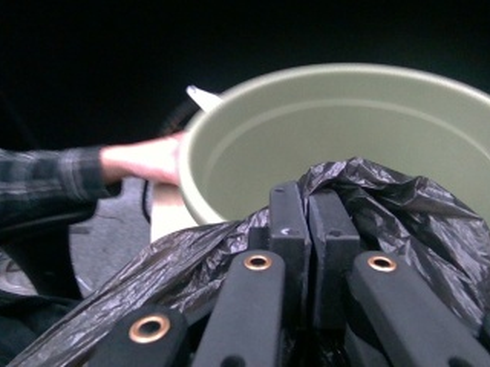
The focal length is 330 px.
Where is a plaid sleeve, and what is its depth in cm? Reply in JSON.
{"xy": [5, 187], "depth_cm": 42.3}
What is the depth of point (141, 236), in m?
1.320
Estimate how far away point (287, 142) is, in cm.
30.3
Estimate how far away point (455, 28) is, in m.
1.281
